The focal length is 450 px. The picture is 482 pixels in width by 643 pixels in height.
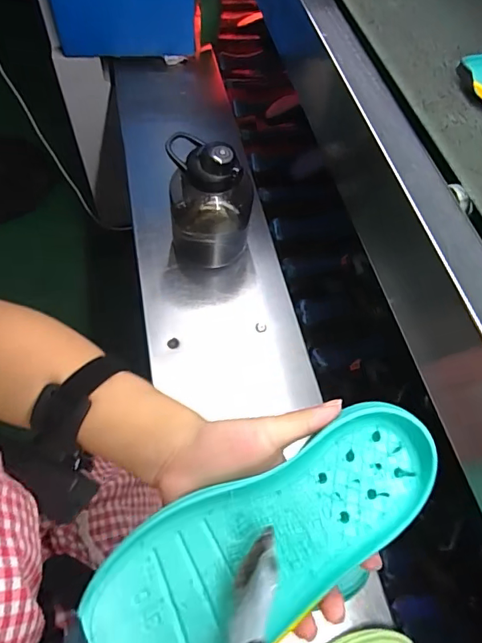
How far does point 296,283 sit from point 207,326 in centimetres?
20.4

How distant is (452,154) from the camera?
0.36 m

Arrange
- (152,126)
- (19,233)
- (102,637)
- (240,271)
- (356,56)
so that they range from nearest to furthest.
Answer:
(102,637), (356,56), (240,271), (152,126), (19,233)

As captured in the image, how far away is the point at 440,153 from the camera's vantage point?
1.179 ft

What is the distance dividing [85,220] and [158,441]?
4.435 ft

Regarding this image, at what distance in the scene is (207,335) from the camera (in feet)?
2.46

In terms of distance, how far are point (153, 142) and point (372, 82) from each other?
2.157 ft

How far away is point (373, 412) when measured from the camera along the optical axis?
29.4 centimetres

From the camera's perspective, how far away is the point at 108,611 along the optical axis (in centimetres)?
27.5

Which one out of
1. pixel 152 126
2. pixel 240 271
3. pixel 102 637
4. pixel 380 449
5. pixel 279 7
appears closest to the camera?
pixel 102 637

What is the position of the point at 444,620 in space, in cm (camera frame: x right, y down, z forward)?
(27.8, 39.5, 64.7)

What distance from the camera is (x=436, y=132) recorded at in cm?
37.3

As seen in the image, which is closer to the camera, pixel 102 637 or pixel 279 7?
pixel 102 637

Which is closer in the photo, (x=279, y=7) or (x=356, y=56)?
(x=356, y=56)

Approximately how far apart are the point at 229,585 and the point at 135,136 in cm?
89.5

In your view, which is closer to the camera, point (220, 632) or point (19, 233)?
point (220, 632)

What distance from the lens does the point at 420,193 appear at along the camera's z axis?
12.96 inches

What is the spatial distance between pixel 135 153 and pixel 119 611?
2.783 ft

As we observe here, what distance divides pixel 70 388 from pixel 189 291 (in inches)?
17.73

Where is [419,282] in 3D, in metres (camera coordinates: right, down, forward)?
(0.310, -0.070, 0.750)

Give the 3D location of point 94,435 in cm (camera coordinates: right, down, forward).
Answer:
(-9.5, 7.2, 33.0)

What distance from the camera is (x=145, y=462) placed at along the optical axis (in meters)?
0.32

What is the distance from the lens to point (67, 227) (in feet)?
4.95
